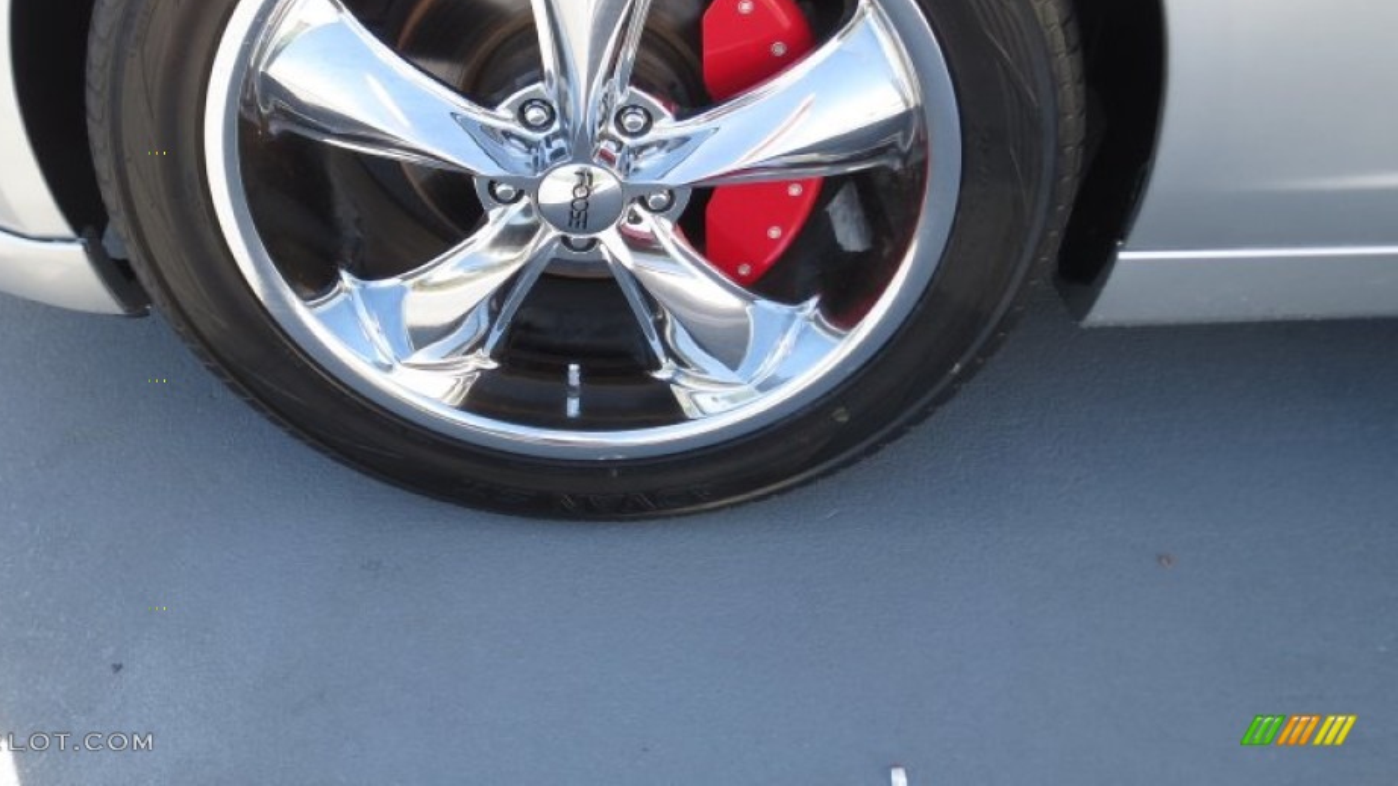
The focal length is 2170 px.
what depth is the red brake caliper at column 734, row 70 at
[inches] 68.8 inches
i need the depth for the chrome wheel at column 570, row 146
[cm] 169.9 centimetres
